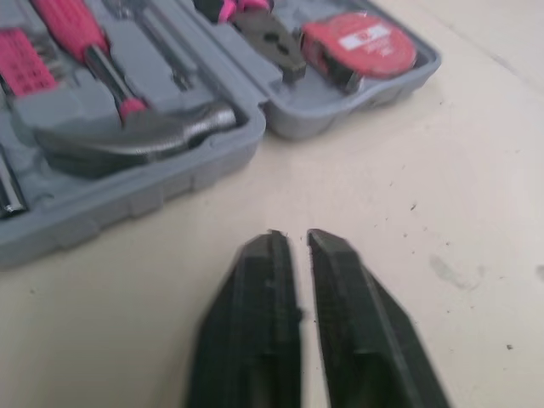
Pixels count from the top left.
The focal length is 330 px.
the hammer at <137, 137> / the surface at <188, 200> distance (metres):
0.032
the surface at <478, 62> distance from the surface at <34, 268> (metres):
0.285
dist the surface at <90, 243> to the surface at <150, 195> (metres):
0.028
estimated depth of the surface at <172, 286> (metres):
0.119
